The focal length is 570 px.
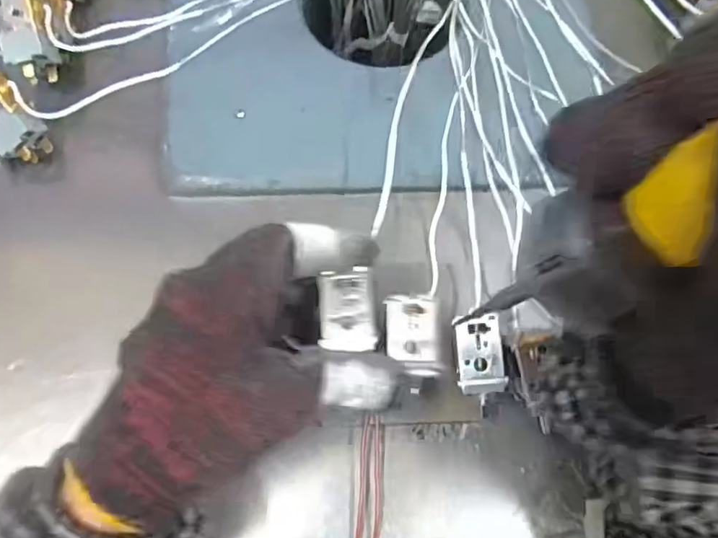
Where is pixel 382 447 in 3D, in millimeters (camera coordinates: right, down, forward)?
(13, 105, 326)

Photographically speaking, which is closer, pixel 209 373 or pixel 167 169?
pixel 209 373

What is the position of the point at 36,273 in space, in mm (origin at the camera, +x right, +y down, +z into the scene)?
(-233, 4, 408)

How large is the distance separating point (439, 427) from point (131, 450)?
0.182 metres

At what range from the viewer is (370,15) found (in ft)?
1.577

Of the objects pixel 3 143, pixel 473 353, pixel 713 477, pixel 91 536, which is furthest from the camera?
pixel 3 143

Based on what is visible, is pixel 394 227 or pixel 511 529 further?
pixel 394 227

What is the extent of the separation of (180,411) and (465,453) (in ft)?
0.601

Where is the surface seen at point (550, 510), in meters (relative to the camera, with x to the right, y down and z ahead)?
(0.107, 0.136, 0.314)

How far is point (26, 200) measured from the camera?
40.4 centimetres

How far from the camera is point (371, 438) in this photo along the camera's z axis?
12.71 inches

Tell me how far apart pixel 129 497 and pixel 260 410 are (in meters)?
0.058

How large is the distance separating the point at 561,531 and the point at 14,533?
0.268 meters

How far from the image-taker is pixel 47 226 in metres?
0.412

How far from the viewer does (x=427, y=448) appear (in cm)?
32.7

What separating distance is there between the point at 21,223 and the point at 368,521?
0.315 metres

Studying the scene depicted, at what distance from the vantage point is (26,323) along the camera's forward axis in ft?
1.318

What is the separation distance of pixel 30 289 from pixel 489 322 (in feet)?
1.069

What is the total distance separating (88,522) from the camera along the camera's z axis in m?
0.205

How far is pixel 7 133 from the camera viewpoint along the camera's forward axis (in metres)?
0.372

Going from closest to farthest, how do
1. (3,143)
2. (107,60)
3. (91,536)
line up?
(91,536) < (3,143) < (107,60)

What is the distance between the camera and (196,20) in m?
0.440

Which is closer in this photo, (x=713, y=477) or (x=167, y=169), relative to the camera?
(x=713, y=477)
